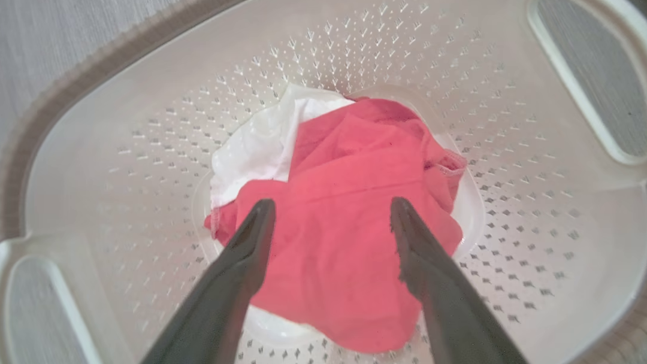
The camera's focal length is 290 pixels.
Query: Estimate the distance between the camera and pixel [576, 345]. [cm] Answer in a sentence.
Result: Along the camera's viewing axis, pixel [576, 345] is 12.5 cm out.
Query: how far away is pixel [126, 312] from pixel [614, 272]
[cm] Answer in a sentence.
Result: Between pixel [614, 272] and pixel [126, 312], the distance is 26.6 cm.
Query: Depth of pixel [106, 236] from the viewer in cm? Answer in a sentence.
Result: The camera depth at pixel [106, 236] is 18.6 cm.
